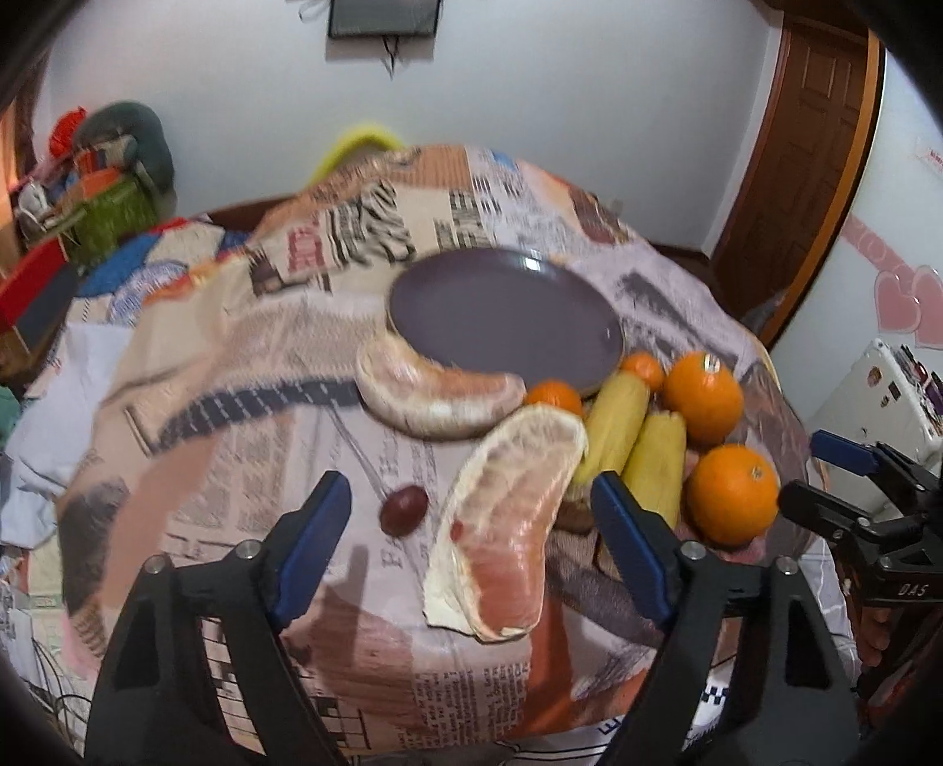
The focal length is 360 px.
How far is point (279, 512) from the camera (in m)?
0.154
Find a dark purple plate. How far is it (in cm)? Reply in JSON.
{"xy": [482, 309], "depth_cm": 29.6}
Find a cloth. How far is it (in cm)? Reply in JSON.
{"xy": [234, 400], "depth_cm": 19.2}
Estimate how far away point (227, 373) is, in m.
0.206
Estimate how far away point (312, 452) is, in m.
0.179
